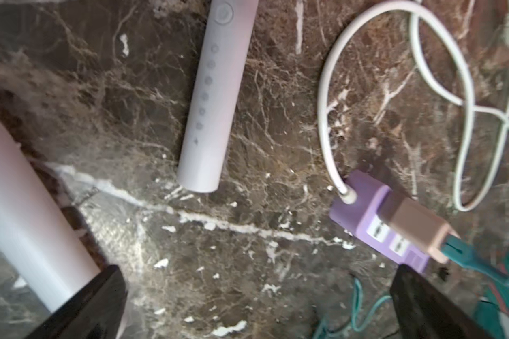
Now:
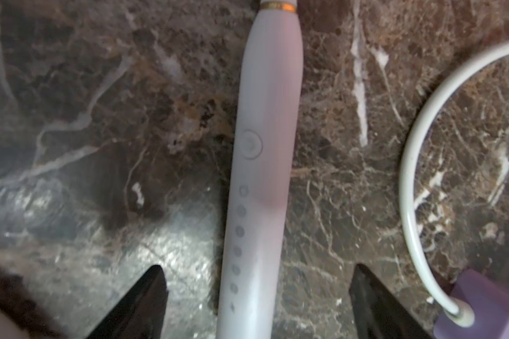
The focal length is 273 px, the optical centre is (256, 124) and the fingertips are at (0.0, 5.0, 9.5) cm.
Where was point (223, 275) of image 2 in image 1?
[190, 119]
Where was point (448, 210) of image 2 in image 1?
[348, 120]
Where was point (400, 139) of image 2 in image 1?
[323, 56]
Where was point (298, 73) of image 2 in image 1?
out of view
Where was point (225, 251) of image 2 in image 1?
[193, 101]
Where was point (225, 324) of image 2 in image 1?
[188, 155]
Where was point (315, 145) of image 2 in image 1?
[265, 43]
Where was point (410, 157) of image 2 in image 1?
[327, 69]
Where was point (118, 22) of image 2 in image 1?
out of view
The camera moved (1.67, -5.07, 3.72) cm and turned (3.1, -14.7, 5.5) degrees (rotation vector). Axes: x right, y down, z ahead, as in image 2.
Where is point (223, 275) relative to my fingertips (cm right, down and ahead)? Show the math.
In image 1: (190, 119)
Lens distortion: small
Corrected for the turn = (190, 119) rotated by (-3.1, 14.7, -5.5) degrees = (262, 137)
Parallax in y = 137 - 275 = -138 px
Pixels from centre = 137 - 124 = 13 px
Depth = (focal length * move down - pixels from centre * move ahead) / parallax = (273 * (-5.07) - 13 * 3.72) / (-138) = (-1384.11 - 48.36) / (-138) = -1432.47 / (-138) = 10.4 cm
Right of the camera: about -1.2 cm
Down from the camera: about 5.4 cm
Offset = (right, down, depth) - fingertips = (-1.2, 5.4, 10.4) - (0.0, 5.0, 9.5) = (-1.2, 0.4, 0.9) cm
Between the fingers? maybe
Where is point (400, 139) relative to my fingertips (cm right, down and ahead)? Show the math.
In image 1: (323, 56)
Lens distortion: small, but non-square pixels can throw off triangulation
Depth by eye: about 14.6 cm
Right of the camera = (x - centre x) * depth / focal length = (400 - 256) * 14.6 / 273 = 7.7 cm
Down from the camera = (y - centre y) * depth / focal length = (139 - 124) * 14.6 / 273 = 0.8 cm
Offset = (right, down, depth) - fingertips = (7.7, 0.8, 14.6) - (0.0, 5.0, 9.5) = (7.7, -4.2, 5.1) cm
Between the fingers? no
